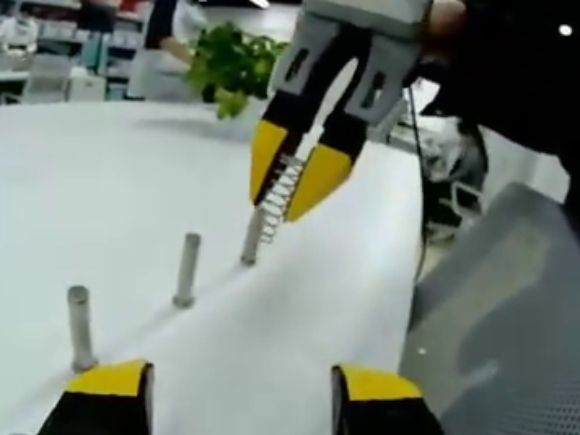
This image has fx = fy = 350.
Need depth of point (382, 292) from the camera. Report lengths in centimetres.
The depth is 35.1 cm.
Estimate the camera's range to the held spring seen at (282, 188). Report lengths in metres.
Somewhere near 0.199 m.
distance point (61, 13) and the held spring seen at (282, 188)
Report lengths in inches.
Close to 178.3 in.
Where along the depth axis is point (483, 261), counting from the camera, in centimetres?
I'd estimate 29.1 cm.
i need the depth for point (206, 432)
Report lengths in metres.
It's about 0.156 m away.
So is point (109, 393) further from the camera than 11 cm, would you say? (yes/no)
No
